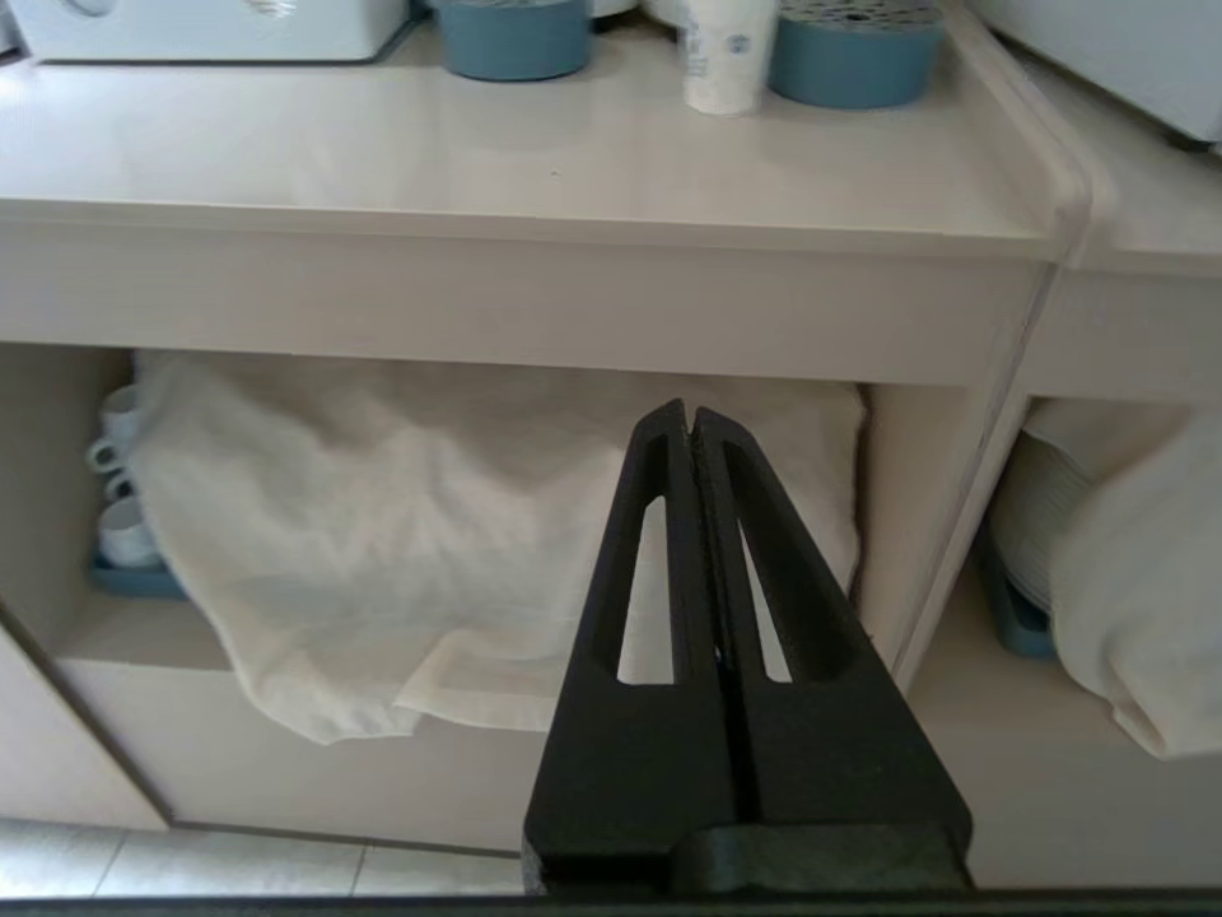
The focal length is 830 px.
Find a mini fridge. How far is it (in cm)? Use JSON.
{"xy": [1138, 50], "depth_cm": 53.4}
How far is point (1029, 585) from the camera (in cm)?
81.6
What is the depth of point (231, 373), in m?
0.815
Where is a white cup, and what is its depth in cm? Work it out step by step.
Location: (726, 50)
Edge pixels: (685, 58), (770, 58)
Span in pixels = 770 - 685 = 85 px
Physical span ≈ 5.6 cm
Distance = focal length · physical span / span in pixels = 830 · 5.6 / 85 = 54.7 cm
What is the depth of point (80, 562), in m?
0.856
